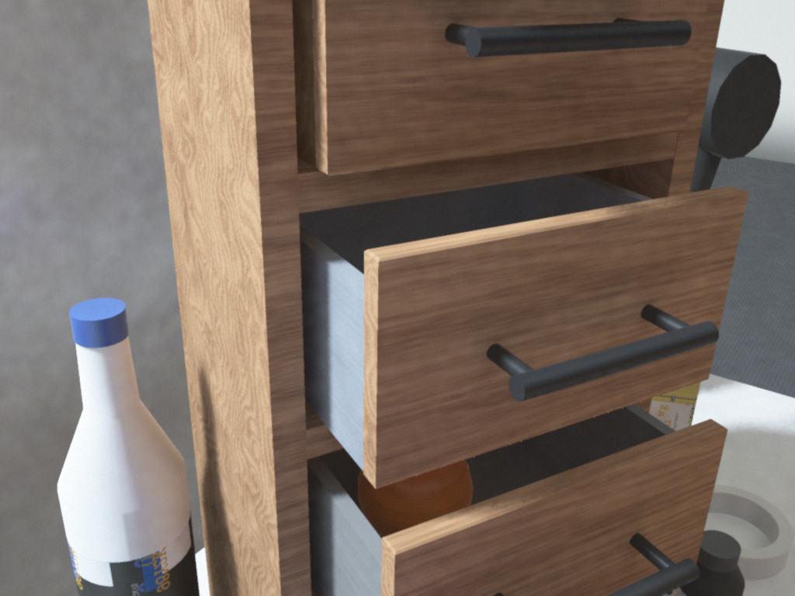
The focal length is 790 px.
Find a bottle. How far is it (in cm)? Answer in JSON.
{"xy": [122, 474], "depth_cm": 45.9}
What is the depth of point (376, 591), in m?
0.370
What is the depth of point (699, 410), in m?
0.919
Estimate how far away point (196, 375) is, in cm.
50.4
